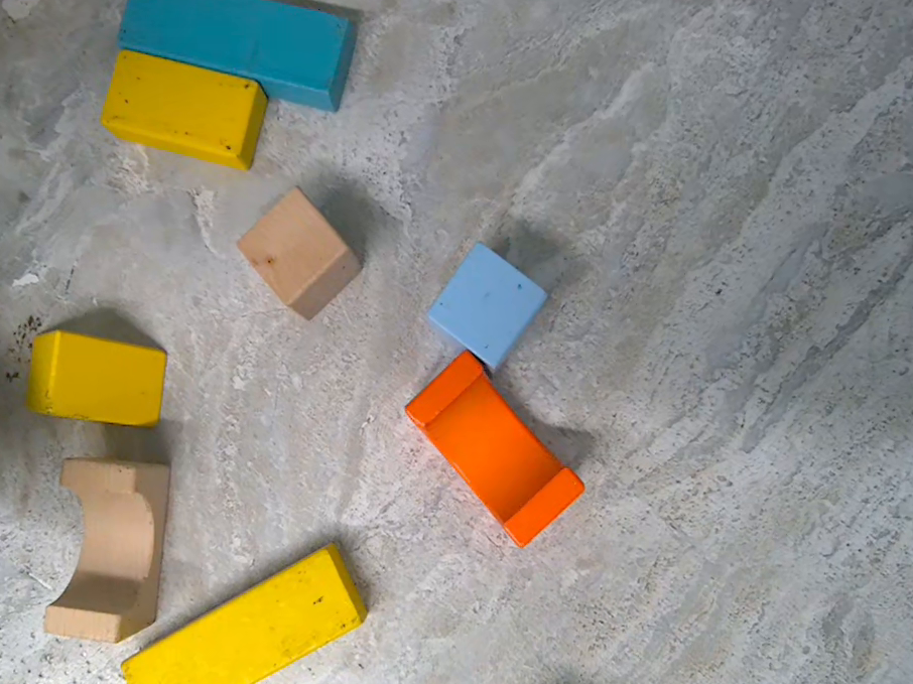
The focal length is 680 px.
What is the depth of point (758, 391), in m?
0.25
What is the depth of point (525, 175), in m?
0.26
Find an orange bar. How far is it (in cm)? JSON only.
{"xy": [503, 461], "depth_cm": 24.7}
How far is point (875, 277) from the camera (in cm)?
25.1
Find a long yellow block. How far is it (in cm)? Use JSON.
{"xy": [288, 617], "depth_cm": 25.1}
